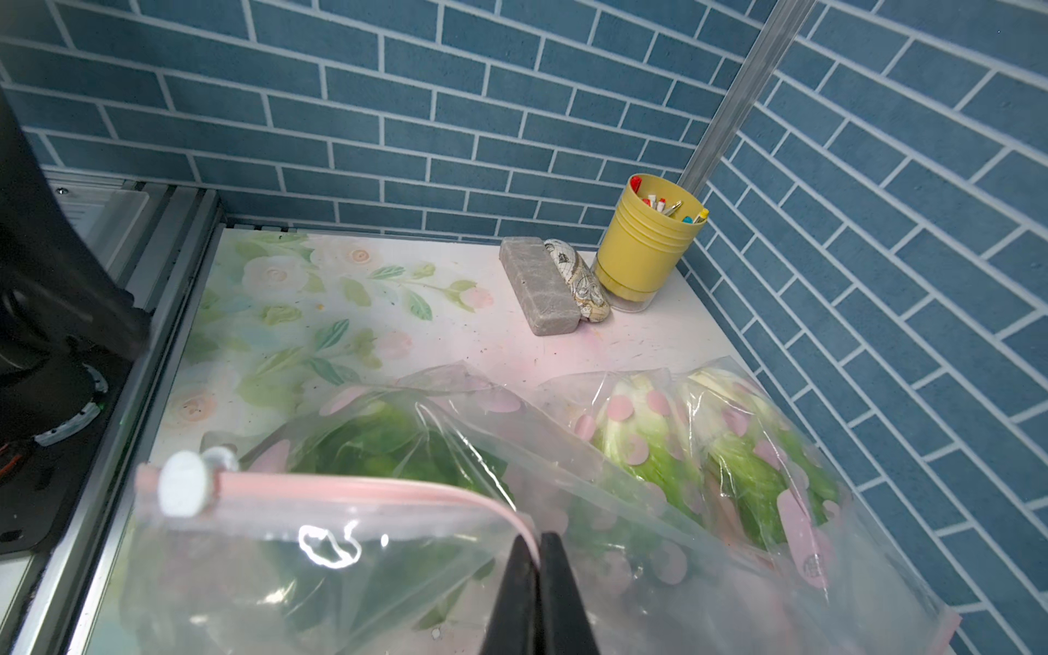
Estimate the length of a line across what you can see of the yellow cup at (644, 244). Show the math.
Real size ≈ 10.6 cm
Opposite edges: (611, 221), (674, 265)
Size in the image = √((674 − 611)² + (265 − 221)²) = 77 px
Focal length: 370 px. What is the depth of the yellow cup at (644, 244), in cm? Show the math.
Depth = focal length × real size ÷ size in the image = 370 × 10.6 ÷ 77 = 50.9 cm
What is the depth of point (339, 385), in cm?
37.1
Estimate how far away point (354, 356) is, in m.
0.398
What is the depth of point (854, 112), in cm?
46.2
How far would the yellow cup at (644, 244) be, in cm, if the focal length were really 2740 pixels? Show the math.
Depth = focal length × real size ÷ size in the image = 2740 × 10.6 ÷ 77 = 377.2 cm
